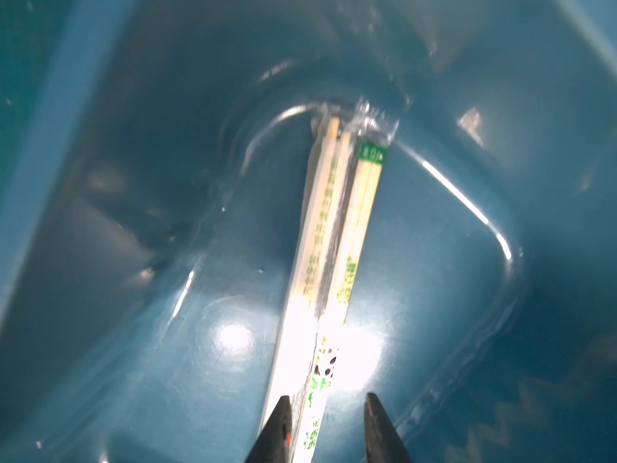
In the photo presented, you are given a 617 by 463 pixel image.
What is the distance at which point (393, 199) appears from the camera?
10.9 centimetres

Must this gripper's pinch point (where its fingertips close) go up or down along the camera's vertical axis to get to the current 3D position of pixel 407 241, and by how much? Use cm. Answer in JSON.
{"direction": "up", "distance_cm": 4.9}

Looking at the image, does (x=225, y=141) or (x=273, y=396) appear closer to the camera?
(x=225, y=141)

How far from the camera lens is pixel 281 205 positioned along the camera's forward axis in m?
0.108

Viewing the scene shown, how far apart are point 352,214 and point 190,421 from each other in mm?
131

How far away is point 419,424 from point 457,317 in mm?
67

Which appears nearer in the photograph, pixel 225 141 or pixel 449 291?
pixel 225 141

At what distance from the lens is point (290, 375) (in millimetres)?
122

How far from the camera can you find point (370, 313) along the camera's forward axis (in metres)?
0.124

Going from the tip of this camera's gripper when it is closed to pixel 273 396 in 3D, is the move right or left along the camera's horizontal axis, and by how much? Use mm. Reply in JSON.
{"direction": "left", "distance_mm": 25}

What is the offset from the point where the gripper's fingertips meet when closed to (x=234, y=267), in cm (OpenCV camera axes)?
(-4.0, -3.8, 2.2)

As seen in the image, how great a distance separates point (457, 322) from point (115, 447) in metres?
0.188

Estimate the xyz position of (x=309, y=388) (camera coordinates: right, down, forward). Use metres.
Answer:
(0.001, 0.070, 0.121)

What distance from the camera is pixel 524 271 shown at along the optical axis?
0.118 meters

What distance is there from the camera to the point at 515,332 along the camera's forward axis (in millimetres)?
121

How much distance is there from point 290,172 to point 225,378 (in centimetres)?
10.0

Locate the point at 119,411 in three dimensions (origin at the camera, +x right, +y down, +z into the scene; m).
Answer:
(-0.093, 0.084, 0.134)

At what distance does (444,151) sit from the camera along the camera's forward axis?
0.338 ft

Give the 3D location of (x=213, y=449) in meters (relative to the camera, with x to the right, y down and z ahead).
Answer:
(-0.051, 0.112, 0.144)

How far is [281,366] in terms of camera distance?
0.401 ft

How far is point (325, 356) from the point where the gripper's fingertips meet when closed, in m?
0.024

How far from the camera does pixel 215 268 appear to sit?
115 millimetres

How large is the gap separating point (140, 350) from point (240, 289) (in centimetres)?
5.6

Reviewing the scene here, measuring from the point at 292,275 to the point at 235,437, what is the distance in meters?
0.097

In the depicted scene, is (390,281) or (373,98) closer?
(373,98)
